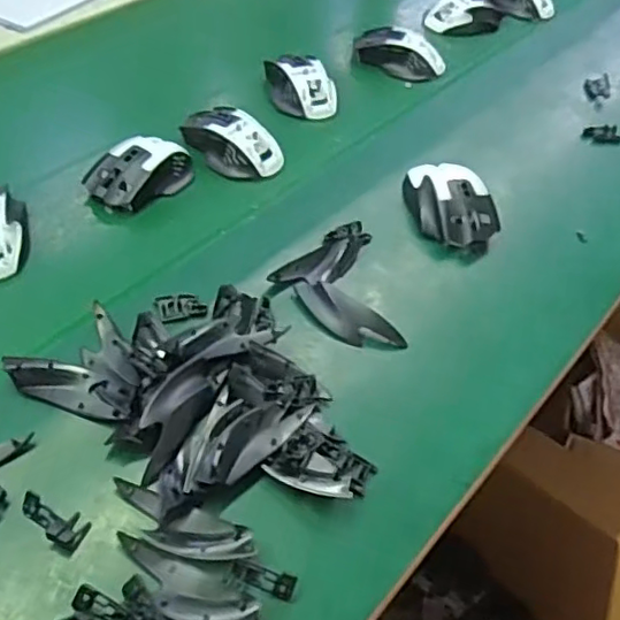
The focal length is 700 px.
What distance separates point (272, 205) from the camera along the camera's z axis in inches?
26.08

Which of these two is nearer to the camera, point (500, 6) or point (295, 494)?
point (295, 494)

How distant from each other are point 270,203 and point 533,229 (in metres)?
0.26

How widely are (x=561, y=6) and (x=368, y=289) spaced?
68.6 centimetres

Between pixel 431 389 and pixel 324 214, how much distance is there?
200 mm

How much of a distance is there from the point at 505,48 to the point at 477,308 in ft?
1.52

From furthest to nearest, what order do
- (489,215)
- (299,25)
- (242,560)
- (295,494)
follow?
(299,25) > (489,215) > (295,494) > (242,560)

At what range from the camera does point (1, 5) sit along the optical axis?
0.82 m

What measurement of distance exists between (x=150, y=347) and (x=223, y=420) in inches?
3.30

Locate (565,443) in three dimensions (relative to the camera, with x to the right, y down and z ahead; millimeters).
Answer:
(411, 215, 1167)

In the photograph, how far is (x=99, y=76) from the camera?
1044 millimetres

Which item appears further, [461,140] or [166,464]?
[461,140]

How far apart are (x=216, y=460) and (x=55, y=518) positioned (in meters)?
0.11

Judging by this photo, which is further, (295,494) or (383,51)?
(383,51)

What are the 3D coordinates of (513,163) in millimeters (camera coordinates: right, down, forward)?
(221, -160, 776)

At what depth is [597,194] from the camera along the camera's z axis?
2.483 feet

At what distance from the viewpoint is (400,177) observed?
28.08 inches

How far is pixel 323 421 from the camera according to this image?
517 millimetres

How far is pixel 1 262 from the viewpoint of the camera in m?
0.56

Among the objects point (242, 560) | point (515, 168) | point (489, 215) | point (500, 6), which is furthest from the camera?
point (500, 6)

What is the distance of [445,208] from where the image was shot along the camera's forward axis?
0.66 metres

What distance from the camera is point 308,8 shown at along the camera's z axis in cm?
127.1

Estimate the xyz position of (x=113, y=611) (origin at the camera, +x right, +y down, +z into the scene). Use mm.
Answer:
(-117, 178, 408)
